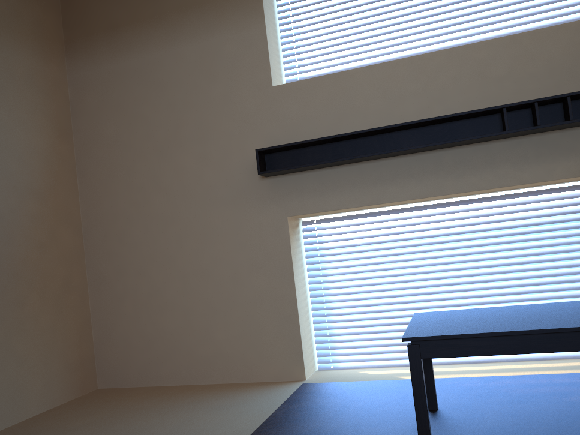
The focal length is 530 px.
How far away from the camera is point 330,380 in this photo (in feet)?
14.3

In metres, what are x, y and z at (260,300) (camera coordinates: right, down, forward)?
(-0.26, 0.72, 4.60)

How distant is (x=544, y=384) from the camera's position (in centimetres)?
359

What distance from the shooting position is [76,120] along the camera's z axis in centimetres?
523

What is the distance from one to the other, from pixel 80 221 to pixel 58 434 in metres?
2.12

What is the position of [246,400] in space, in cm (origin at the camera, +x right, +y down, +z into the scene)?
(-33, 140, 403)

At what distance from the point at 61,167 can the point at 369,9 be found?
3.18 metres

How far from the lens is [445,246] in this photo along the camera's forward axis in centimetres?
452

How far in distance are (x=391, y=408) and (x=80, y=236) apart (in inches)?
132

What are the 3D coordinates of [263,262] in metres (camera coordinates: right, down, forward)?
(-0.23, 0.39, 4.61)

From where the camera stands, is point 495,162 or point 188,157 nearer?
point 495,162

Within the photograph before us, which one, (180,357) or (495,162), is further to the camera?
(180,357)

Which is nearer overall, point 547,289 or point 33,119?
point 547,289

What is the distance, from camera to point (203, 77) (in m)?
4.84

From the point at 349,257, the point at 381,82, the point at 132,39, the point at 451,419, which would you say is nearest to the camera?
the point at 451,419

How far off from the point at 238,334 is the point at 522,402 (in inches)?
92.8

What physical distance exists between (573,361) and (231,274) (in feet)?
9.33

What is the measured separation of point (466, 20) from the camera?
4530 millimetres

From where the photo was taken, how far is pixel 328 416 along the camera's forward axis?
3407 millimetres

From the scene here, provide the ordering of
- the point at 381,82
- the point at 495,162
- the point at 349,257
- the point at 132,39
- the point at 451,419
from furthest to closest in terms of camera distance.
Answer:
the point at 132,39 > the point at 349,257 > the point at 381,82 > the point at 495,162 > the point at 451,419

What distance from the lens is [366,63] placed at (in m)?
4.77

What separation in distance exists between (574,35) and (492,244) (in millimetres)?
1673

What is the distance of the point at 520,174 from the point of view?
404 cm
